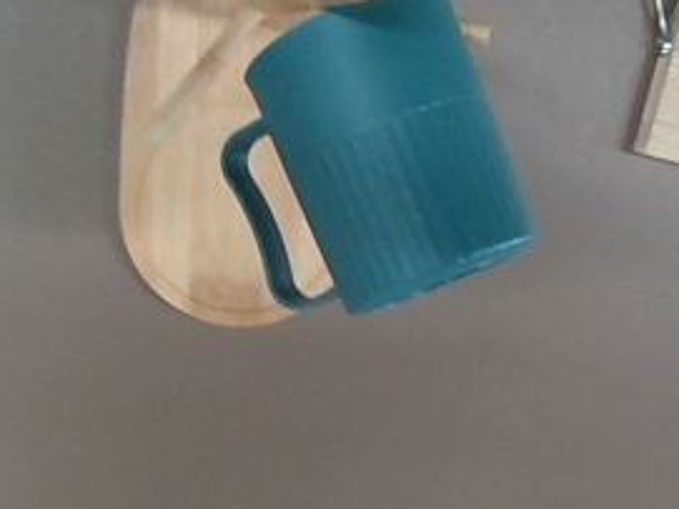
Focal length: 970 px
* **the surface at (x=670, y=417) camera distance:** 664 millimetres.
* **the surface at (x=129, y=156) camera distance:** 550 millimetres.
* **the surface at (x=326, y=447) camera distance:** 618 millimetres.
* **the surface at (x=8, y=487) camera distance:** 584 millimetres.
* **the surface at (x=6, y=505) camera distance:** 586 millimetres.
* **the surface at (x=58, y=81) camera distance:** 545 millimetres.
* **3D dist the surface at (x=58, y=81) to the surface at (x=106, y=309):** 130 millimetres.
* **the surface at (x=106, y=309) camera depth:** 574 millimetres.
